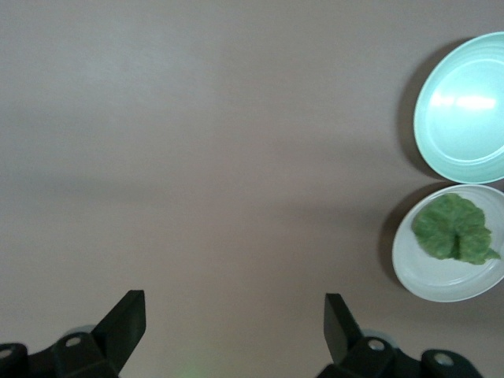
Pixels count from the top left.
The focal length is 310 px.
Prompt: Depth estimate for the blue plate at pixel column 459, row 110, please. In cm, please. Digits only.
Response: 42.3

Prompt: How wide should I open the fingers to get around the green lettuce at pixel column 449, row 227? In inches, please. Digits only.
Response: 3.9

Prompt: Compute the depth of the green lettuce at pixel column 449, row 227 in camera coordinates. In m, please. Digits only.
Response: 0.463

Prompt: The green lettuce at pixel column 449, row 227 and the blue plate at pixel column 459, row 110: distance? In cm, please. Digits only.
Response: 17.4

